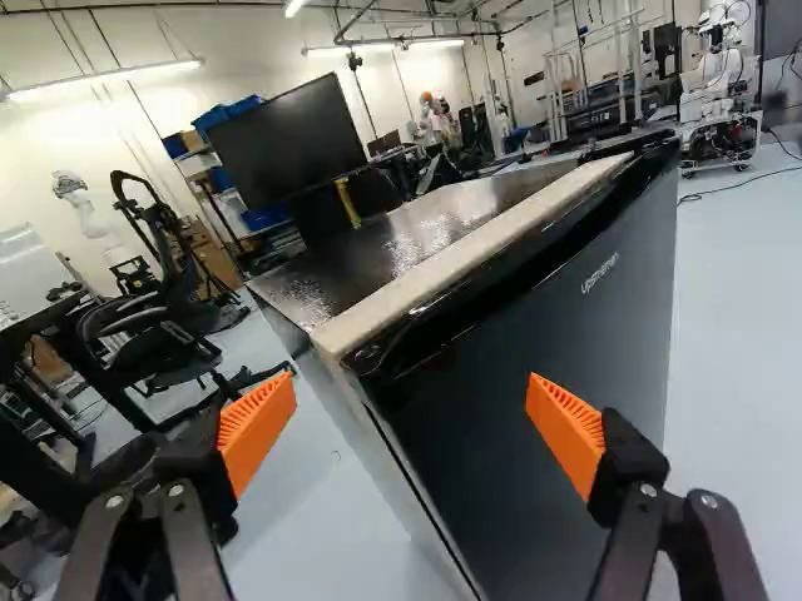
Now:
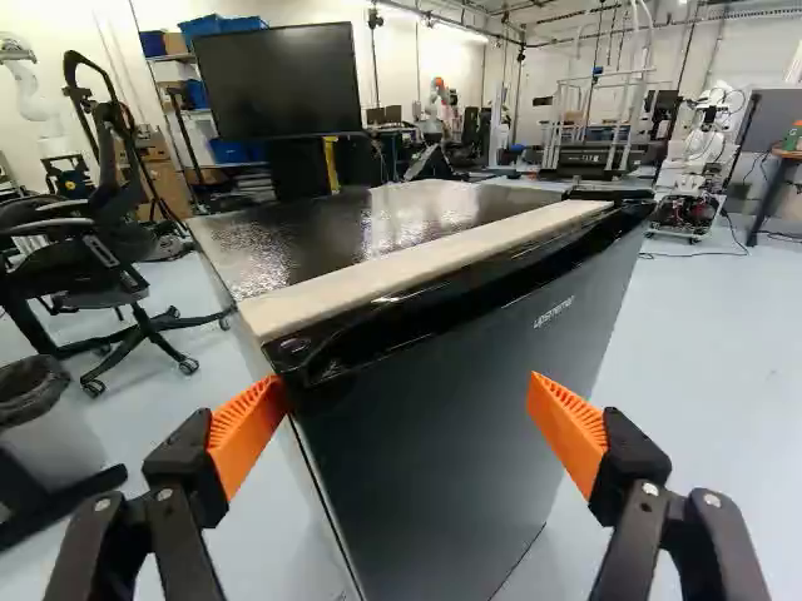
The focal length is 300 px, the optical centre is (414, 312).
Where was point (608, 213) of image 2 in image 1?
[630, 164]
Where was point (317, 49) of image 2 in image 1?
[311, 105]
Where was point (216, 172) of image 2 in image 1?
[252, 240]
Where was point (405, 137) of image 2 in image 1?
[408, 157]
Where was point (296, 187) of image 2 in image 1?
[322, 232]
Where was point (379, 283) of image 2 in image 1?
[420, 290]
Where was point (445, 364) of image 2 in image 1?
[502, 346]
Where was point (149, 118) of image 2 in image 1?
[187, 210]
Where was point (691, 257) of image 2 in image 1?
[743, 185]
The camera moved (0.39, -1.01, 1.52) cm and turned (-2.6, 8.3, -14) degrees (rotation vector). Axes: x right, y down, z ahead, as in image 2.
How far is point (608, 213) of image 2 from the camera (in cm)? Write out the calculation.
Same point in image 1: (630, 164)
Lens distortion: small
Without the rotation = (630, 164) rotated by (2.6, -8.3, 14) degrees = (601, 210)
Shift in x = 601 - 608 = -7 px, too small to triangulate
Depth ≈ 34.5 cm
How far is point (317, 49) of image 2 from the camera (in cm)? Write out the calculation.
Same point in image 1: (311, 105)
Lens distortion: small
Without the rotation = (311, 105) rotated by (2.6, -8.3, 14) degrees = (317, 47)
Shift in y = 47 - 49 = -2 px, too small to triangulate
Depth ≈ 239.0 cm
